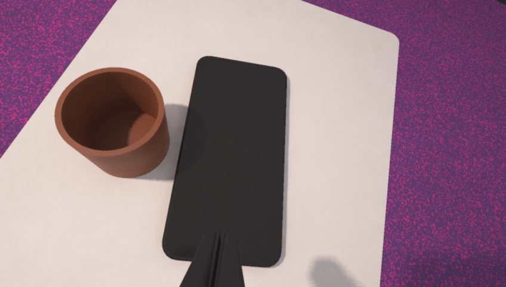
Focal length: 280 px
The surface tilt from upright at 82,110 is 2 degrees.
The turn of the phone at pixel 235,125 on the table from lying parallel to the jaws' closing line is 85 degrees.
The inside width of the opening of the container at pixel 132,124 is 5 centimetres.
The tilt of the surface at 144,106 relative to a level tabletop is 88 degrees.
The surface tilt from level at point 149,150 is 88 degrees.
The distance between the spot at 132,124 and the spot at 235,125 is 7 centimetres.
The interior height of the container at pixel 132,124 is 4 centimetres.
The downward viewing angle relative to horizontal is 65 degrees.
